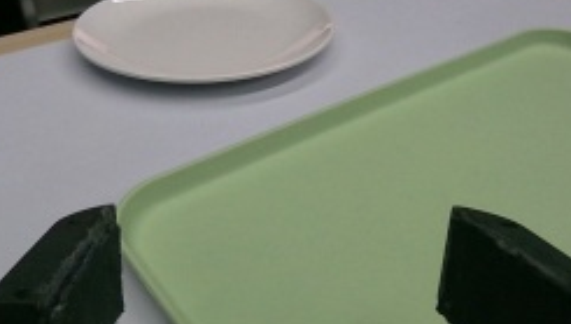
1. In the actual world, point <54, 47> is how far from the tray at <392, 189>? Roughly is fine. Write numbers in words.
eleven inches
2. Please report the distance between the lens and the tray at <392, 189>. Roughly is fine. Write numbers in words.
ten inches
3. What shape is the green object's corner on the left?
The corner is rounded.
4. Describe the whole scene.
A green tray with a raised rim lies on a pale tabletop, and a white plate sits behind it to the left. The visible parts of the tray and plate are empty. Two dark gripper fingers show at the lower left and lower right.
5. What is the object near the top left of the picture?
A white plate
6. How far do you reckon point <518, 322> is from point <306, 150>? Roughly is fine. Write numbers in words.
eight inches
